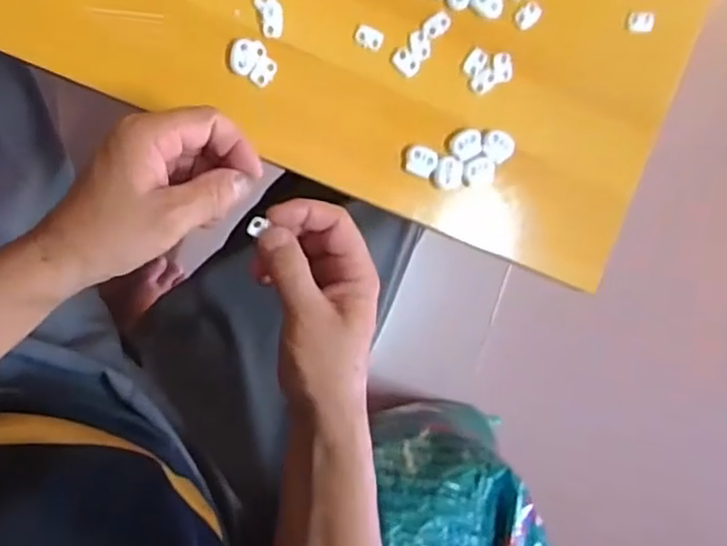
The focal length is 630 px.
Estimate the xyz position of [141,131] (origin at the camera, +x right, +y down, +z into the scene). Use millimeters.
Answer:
(-117, -75, 314)

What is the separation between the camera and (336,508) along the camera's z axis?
1.334ft

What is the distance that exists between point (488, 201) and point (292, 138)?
0.142 meters

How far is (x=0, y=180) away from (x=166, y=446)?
24.5 cm

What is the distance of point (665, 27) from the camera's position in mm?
521

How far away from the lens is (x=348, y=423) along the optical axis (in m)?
0.400

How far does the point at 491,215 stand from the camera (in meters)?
0.476

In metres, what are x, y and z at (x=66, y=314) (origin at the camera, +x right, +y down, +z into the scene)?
(-0.260, 0.037, 0.514)

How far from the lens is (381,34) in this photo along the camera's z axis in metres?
0.435

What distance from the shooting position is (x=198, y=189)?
1.092 feet

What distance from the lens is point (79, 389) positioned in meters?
0.455

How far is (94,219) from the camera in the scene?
30.4 cm

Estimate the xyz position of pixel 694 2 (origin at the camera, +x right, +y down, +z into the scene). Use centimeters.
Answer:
(22.5, -19.4, 52.0)

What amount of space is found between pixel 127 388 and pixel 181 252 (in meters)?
0.434

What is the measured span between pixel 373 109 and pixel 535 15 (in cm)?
12.7

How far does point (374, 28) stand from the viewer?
1.426 ft
